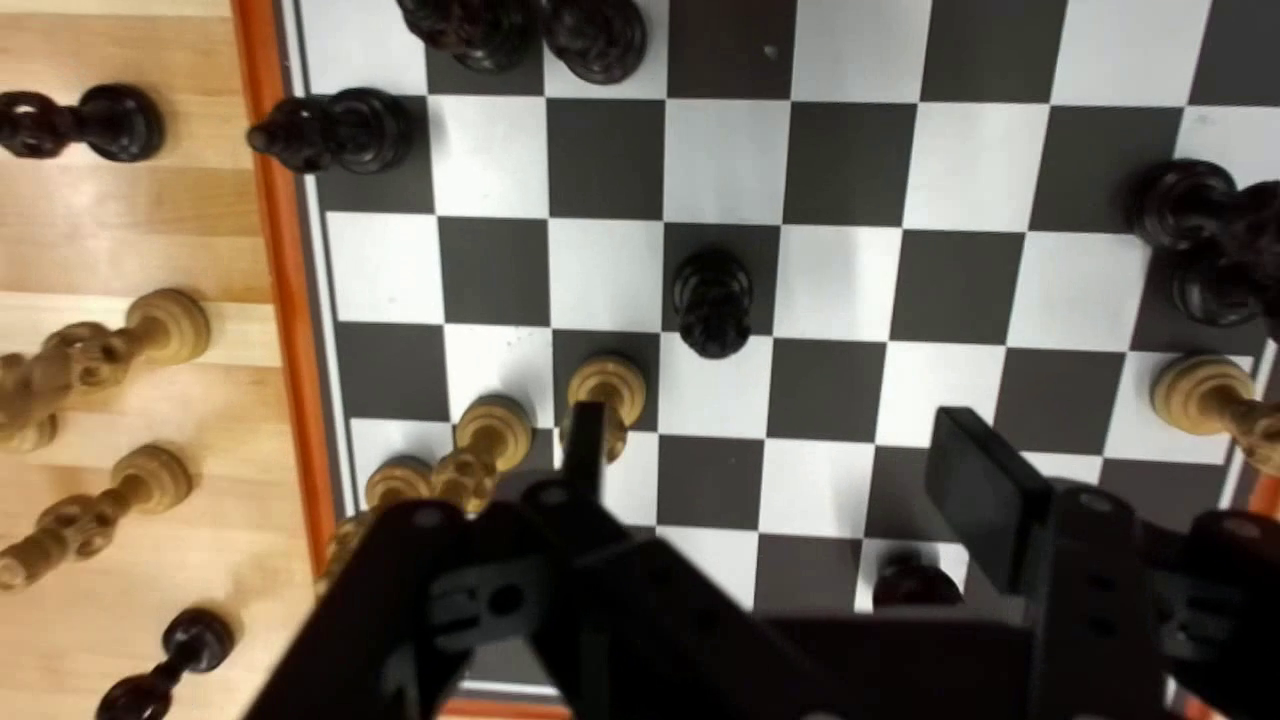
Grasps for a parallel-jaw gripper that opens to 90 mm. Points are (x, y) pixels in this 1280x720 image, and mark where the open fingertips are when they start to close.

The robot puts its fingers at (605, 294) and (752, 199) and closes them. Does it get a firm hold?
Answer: No

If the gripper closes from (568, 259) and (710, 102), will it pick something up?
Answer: No

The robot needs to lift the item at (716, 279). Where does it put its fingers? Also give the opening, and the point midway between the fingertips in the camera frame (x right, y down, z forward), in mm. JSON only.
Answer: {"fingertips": [[646, 296], [779, 292]], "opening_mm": 44, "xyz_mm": [23, -22, 245]}

